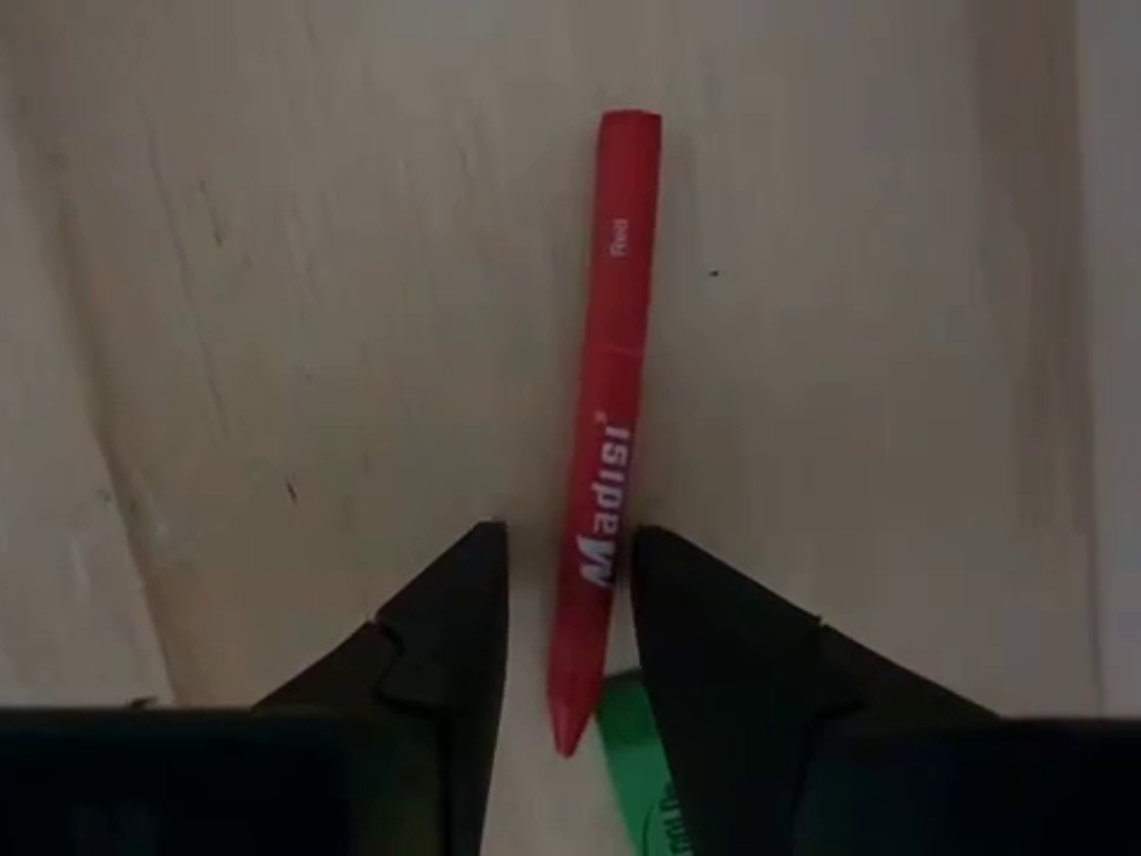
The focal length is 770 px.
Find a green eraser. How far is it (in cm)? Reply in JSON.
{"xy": [628, 726], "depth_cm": 11.5}
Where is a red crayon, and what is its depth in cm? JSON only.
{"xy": [628, 129], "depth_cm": 9.7}
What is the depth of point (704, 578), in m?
0.085
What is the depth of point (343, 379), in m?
0.106
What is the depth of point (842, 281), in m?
0.108
